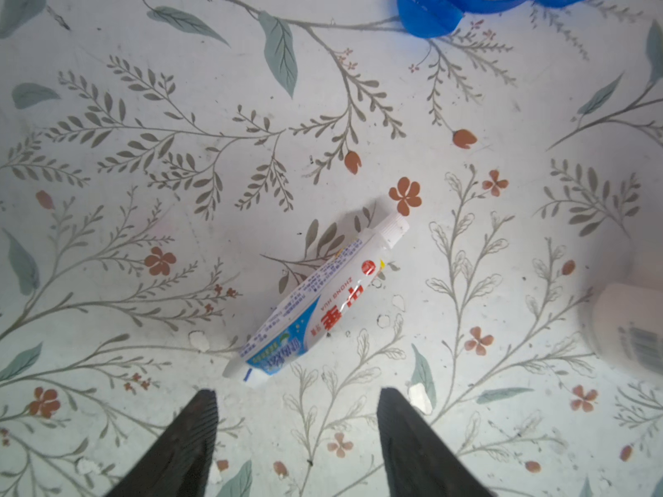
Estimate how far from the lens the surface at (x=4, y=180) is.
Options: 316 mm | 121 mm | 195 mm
121 mm
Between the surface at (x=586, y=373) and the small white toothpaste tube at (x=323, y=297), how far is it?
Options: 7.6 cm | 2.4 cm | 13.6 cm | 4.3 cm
13.6 cm
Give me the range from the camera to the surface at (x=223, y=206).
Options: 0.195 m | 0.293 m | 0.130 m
0.130 m
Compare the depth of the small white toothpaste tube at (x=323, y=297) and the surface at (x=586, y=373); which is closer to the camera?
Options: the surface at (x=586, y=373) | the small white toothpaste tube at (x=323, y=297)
the small white toothpaste tube at (x=323, y=297)
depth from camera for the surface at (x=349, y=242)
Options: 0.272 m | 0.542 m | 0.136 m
0.136 m
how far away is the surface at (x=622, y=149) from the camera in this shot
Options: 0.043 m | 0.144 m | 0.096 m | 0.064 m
0.144 m
